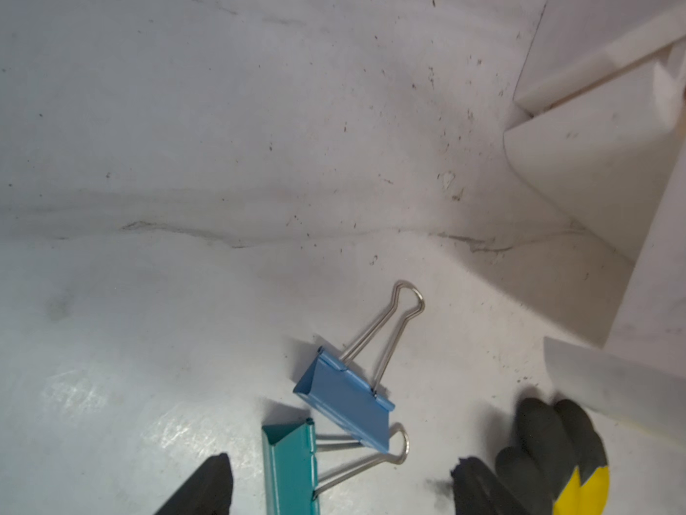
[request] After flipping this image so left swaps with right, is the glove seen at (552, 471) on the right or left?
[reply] Left
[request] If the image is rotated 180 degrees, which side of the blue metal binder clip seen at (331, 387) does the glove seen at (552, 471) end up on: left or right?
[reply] Left
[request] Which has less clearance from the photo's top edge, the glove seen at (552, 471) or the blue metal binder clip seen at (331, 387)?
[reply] The blue metal binder clip
